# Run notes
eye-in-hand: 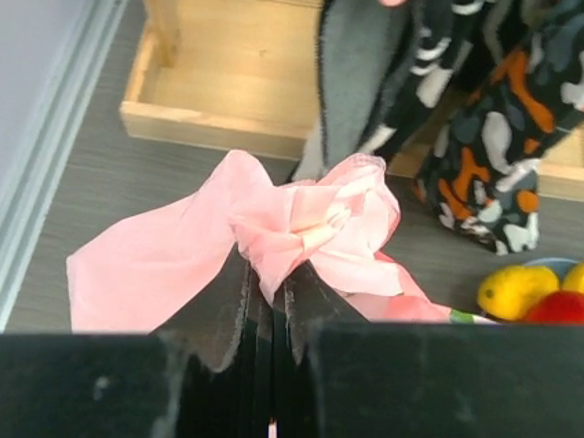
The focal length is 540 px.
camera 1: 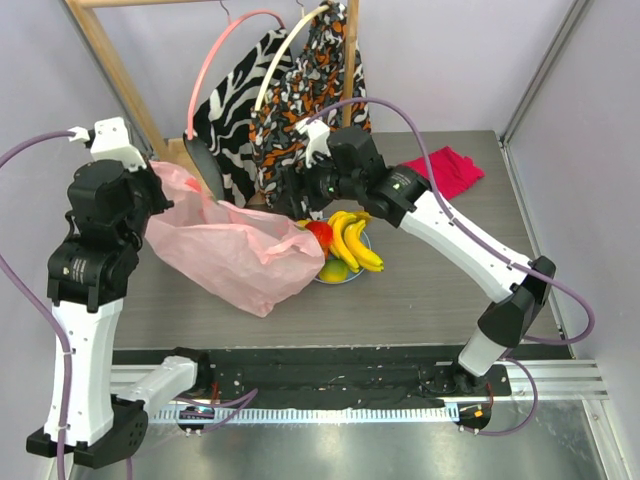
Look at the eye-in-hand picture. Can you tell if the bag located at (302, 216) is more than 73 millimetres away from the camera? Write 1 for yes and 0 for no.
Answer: 1
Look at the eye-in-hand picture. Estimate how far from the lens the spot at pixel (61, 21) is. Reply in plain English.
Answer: The spot at pixel (61, 21) appears at a camera distance of 641 millimetres.
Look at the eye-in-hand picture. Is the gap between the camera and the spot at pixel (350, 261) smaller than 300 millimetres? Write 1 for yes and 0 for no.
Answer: 1
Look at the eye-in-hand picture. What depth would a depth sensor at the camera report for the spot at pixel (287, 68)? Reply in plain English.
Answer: The camera's distance to the spot at pixel (287, 68) comes out to 644 millimetres.
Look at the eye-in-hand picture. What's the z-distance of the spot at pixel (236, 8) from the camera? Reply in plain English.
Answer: As far as I can tell, the spot at pixel (236, 8) is 668 millimetres from the camera.
